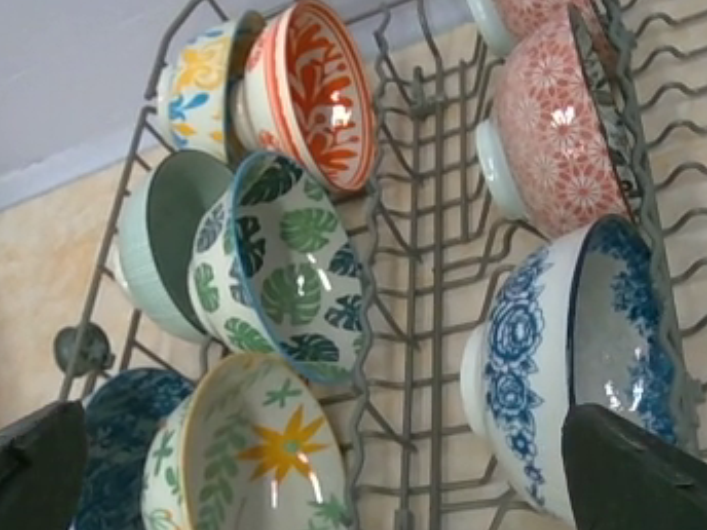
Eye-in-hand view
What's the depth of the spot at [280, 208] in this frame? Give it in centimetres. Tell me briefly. The depth is 44.8 centimeters.
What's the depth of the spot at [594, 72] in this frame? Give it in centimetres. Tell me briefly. The depth is 40.2 centimeters.
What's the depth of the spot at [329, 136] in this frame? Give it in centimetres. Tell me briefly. The depth is 53.3 centimeters.
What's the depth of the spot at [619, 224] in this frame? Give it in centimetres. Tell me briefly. The depth is 30.2 centimeters.
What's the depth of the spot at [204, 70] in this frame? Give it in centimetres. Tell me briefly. The depth is 47.7 centimeters.
